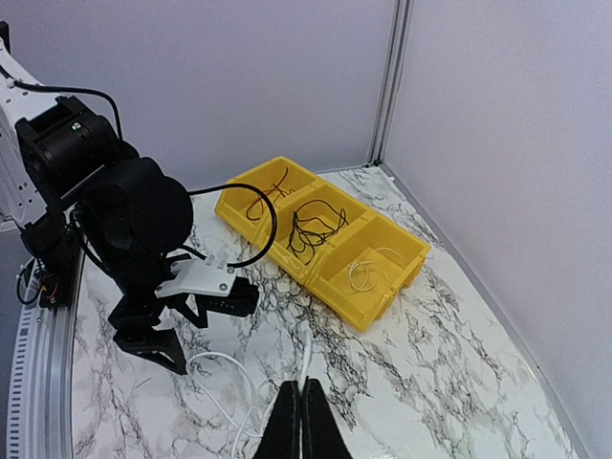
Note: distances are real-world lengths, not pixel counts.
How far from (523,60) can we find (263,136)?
571 mm

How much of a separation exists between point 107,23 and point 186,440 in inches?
27.79

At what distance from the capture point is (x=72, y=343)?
422 mm

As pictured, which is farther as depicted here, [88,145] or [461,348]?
[461,348]

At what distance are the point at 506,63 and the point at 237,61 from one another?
513mm

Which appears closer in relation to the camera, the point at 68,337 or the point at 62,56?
the point at 68,337

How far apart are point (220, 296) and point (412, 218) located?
1.692 feet

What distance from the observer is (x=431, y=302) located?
52.6 cm

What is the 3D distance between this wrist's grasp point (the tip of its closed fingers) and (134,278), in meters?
0.242

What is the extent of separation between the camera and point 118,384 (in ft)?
1.271

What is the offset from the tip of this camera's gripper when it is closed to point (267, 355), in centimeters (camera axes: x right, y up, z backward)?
(-4.6, -13.3, -35.5)

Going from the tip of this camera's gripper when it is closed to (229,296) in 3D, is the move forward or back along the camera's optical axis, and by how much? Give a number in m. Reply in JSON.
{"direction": "forward", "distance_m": 0.195}

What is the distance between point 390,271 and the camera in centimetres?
57.1

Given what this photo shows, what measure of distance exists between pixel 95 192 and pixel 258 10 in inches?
20.89

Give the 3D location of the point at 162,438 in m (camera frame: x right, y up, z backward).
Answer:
(-0.177, -0.275, -0.342)

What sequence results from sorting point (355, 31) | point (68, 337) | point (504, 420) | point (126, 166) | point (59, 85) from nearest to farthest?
point (126, 166)
point (504, 420)
point (68, 337)
point (59, 85)
point (355, 31)

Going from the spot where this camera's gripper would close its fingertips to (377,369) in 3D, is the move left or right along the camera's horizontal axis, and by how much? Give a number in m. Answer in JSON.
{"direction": "right", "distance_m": 0.113}

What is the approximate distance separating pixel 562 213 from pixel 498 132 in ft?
0.592

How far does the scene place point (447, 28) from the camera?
526mm

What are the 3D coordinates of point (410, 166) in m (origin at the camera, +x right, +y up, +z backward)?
(0.270, 0.144, -0.755)

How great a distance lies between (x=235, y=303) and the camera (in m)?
0.289

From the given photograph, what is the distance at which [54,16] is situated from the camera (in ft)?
1.364

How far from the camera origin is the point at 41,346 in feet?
1.334

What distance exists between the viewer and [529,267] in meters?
0.458

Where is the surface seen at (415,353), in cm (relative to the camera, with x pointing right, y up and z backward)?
(17.8, -19.2, -45.6)

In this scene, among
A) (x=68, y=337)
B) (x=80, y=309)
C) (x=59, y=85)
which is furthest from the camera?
(x=59, y=85)

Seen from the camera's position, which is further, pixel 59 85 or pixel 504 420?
pixel 59 85
